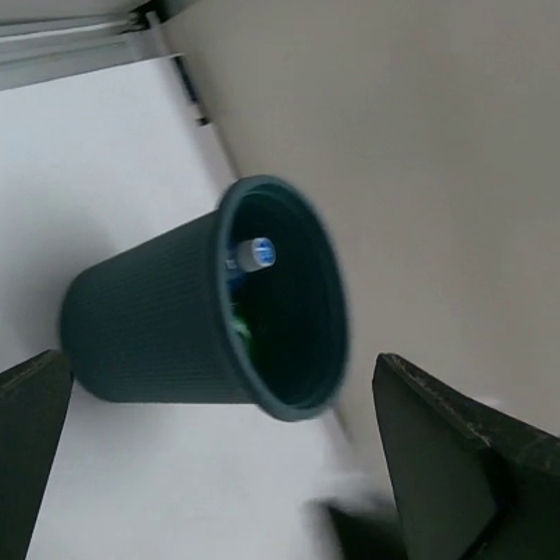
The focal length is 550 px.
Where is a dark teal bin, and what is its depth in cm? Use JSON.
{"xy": [148, 337], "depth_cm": 48.5}
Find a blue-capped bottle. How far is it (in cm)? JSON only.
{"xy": [251, 255], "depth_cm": 53.6}
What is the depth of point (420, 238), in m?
0.816
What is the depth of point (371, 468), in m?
1.083
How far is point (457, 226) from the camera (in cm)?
78.1
